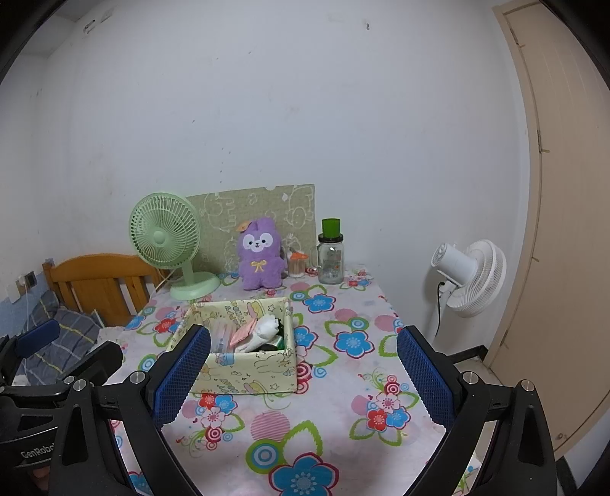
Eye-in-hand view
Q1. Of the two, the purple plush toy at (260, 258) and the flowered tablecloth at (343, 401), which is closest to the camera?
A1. the flowered tablecloth

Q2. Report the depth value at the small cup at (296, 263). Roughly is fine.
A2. 0.72 m

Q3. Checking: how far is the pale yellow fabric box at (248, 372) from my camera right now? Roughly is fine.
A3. 0.31 m

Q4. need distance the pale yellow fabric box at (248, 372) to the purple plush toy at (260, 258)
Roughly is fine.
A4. 0.40 m

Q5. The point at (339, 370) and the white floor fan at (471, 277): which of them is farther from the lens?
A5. the white floor fan at (471, 277)

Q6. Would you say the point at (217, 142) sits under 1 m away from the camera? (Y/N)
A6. Y

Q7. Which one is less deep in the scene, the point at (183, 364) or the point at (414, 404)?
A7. the point at (183, 364)

